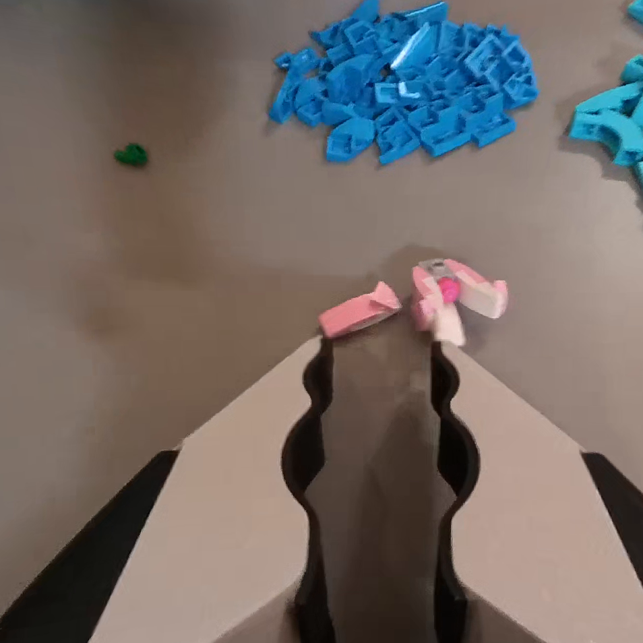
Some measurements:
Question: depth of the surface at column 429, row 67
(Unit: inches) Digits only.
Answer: 8.3

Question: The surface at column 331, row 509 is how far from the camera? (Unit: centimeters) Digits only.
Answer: 14.5

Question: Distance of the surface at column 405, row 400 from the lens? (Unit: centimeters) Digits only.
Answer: 15.7

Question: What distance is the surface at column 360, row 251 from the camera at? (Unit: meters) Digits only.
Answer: 0.184

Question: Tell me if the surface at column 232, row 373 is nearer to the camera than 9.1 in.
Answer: Yes.

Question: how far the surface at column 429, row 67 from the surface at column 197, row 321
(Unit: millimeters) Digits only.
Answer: 125

